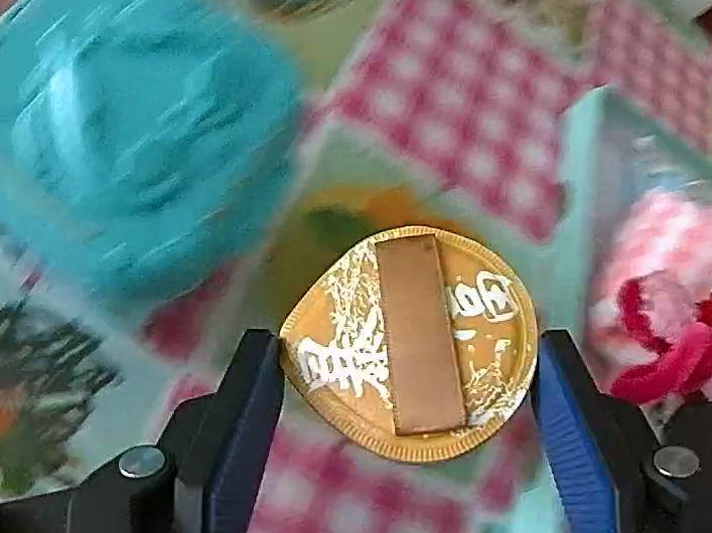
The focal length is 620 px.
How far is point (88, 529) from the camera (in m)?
0.062
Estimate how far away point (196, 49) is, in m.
0.140
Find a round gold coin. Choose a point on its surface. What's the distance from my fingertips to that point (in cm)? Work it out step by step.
Where the fingertips would meet: pixel (400, 348), depth ≈ 13.1 cm
Round gold coin: pixel (333, 338), depth ≈ 12.0 cm
Forward = object depth - fingertip depth = 12.0 - 13.1 = -1.1 cm
Right of the fingertips ≈ -1.3 cm
Down from the fingertips ≈ -0.5 cm
Total distance = √(forward² + right² + down²) = √((-1.1)² + (-1.3)² + (-0.5)²) = 1.8 cm
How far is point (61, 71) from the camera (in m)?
0.121
